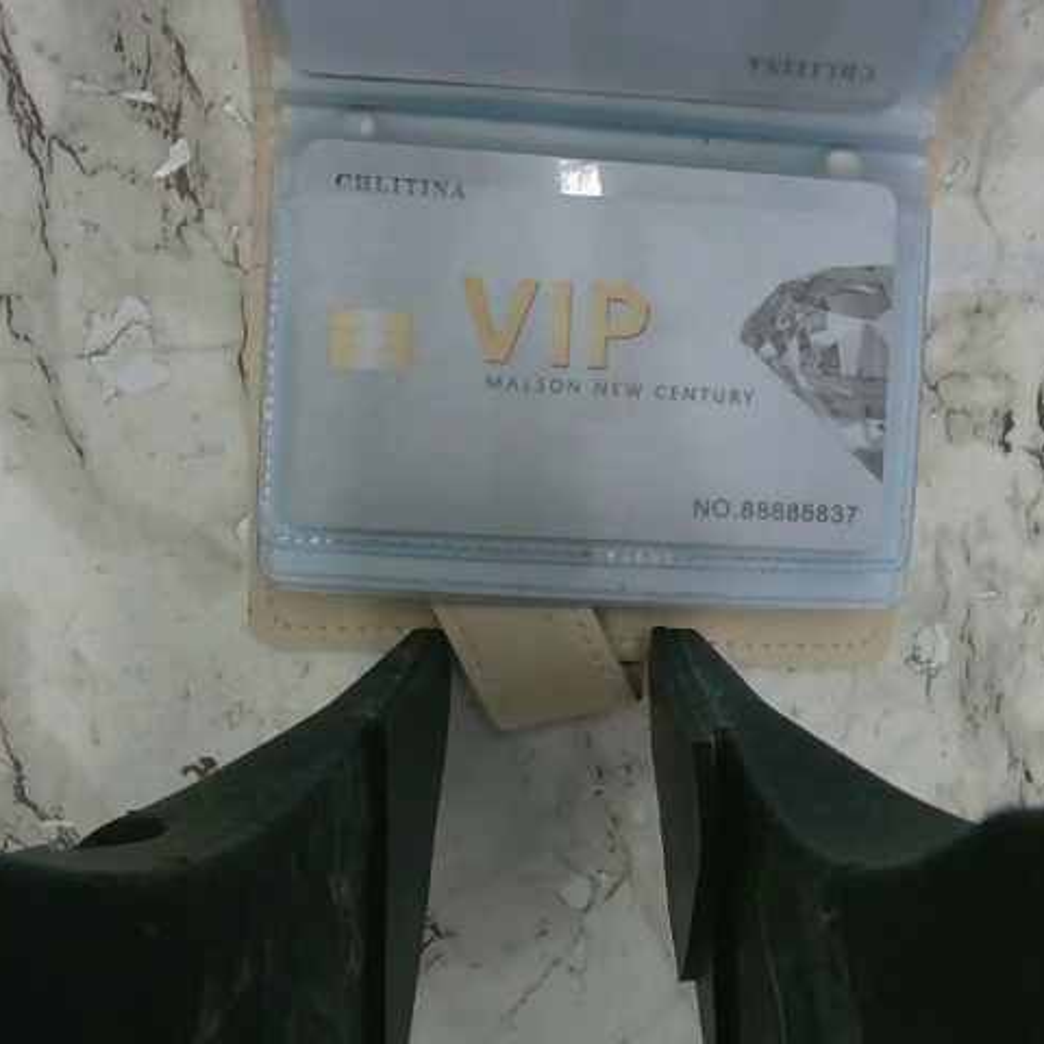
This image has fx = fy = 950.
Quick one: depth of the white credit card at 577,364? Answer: Around 133mm
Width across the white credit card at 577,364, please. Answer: Around 54mm
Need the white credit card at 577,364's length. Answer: Around 87mm
